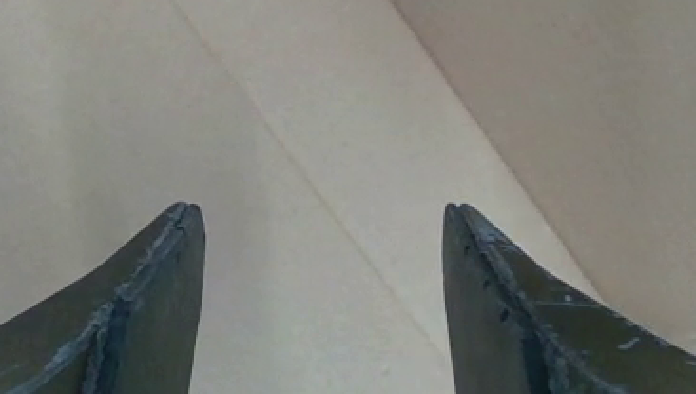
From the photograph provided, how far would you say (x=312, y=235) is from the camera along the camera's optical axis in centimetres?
24.3

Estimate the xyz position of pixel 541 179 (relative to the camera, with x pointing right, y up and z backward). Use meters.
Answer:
(0.062, 0.006, -0.270)

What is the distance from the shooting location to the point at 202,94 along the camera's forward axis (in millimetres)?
230

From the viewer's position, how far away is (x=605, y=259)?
27.3 cm

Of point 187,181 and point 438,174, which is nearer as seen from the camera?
point 187,181

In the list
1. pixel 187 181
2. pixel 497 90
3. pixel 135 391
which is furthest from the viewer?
pixel 497 90

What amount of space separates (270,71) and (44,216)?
0.08 m

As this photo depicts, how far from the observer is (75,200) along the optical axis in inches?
8.36

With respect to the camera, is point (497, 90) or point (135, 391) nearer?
point (135, 391)

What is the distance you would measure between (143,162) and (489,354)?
5.38 inches

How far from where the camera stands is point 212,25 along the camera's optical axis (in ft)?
0.76

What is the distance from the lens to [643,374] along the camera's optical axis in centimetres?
7.7

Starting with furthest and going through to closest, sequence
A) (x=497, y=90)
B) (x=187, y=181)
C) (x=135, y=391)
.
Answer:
(x=497, y=90)
(x=187, y=181)
(x=135, y=391)

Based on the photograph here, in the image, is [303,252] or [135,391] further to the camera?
[303,252]

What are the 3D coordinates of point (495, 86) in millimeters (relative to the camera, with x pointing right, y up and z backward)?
(46, 35, -256)

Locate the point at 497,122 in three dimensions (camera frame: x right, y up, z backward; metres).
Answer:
(0.048, 0.024, -0.266)

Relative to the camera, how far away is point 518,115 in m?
0.26

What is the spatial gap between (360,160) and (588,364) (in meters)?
0.17

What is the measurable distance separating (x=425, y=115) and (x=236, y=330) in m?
0.09

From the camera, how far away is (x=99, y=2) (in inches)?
8.60

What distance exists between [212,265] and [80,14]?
3.03 inches

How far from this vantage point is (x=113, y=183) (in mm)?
217

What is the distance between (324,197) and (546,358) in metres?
0.17
